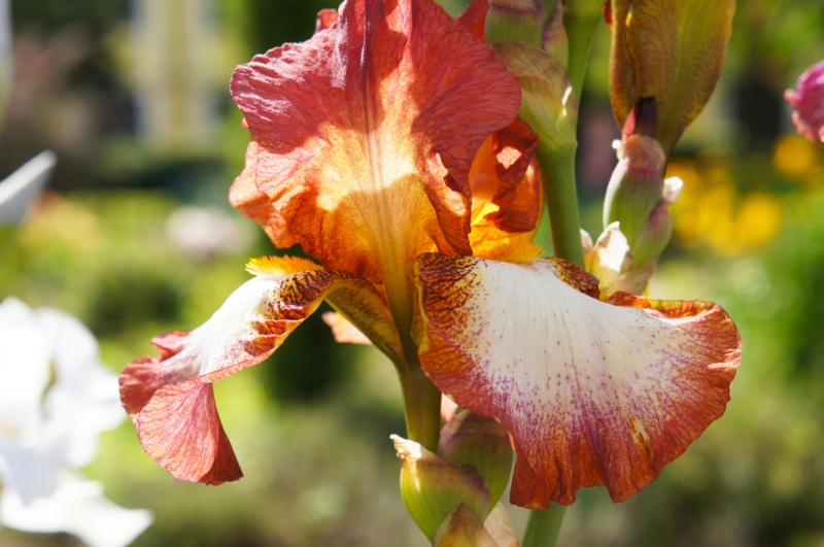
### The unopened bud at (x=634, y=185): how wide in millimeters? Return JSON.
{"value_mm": 12}

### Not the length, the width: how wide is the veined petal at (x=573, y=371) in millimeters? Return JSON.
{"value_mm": 59}

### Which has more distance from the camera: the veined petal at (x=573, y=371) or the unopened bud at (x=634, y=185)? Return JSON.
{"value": "unopened bud"}

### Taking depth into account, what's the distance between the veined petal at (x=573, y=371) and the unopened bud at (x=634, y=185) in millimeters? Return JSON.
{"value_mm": 72}

